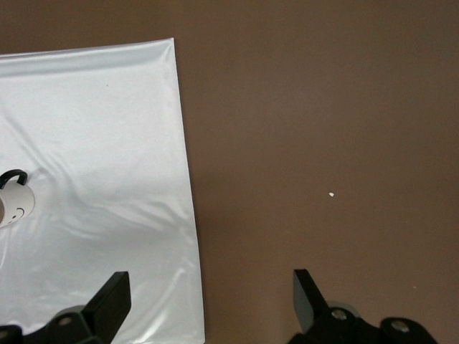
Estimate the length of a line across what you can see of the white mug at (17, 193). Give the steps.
Physical size ≈ 10.8 cm
Endpoints: (17, 169), (17, 220)
Size in pixels = 220 - 169 = 51 px
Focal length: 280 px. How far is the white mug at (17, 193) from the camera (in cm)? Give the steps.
Distance = focal length × physical size / size in pixels = 280 × 10.8 / 51 = 59.3 cm
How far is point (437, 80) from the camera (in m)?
0.571
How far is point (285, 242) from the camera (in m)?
0.618
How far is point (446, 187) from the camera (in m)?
0.600
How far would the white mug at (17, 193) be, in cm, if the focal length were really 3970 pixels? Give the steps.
Distance = focal length × physical size / size in pixels = 3970 × 10.8 / 51 = 840.7 cm
